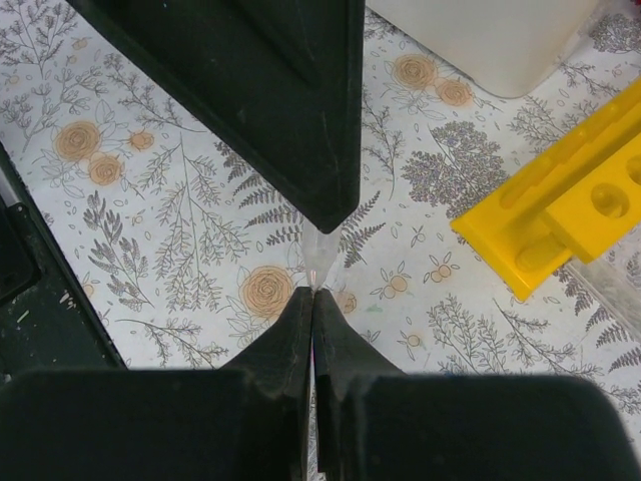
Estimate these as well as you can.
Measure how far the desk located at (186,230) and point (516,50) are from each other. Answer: approx. 29.3 cm
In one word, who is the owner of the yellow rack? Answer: Unknown
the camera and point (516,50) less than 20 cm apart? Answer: no
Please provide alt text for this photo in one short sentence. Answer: A dark gripper grasps a small translucent object above a floral-patterned surface, with a yellow rack to the right.
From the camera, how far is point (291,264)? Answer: approx. 33.5 cm
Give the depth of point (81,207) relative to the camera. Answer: approx. 35.0 cm
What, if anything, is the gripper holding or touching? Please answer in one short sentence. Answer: The gripper is holding a small translucent, tapered object between its dark fingertips.
